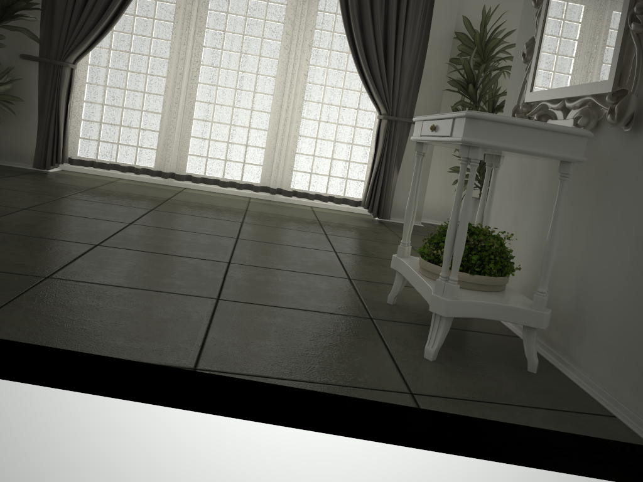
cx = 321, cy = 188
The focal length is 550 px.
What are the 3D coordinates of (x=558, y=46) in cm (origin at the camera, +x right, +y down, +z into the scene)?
(92, -55, 215)

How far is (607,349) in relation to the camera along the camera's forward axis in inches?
66.9

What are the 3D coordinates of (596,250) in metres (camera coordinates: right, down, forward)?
(0.91, 0.20, 1.83)

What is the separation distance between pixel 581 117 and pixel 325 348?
125 centimetres

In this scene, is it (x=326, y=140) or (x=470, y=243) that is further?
(x=326, y=140)

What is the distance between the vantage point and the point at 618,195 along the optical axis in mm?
1759

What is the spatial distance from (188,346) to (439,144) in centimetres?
115

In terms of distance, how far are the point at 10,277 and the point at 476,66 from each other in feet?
13.8

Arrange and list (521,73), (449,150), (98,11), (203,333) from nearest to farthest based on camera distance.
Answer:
(203,333), (521,73), (98,11), (449,150)

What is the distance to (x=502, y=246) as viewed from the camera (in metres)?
2.05

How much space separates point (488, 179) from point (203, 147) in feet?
10.1

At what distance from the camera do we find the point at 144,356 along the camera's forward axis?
4.86 ft

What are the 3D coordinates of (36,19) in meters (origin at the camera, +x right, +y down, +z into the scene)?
(-2.39, -1.42, 4.64)

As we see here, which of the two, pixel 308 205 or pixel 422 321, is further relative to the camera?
pixel 308 205

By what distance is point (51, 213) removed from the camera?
3117 millimetres

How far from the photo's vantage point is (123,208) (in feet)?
11.9

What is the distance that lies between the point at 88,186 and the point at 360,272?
2.58m

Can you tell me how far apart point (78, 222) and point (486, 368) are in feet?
7.36

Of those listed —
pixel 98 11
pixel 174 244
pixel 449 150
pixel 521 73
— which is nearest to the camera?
pixel 521 73

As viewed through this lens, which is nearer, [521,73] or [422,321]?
[422,321]

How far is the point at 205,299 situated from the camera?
2.04m

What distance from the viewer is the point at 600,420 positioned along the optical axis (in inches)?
60.4

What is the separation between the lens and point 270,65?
495cm
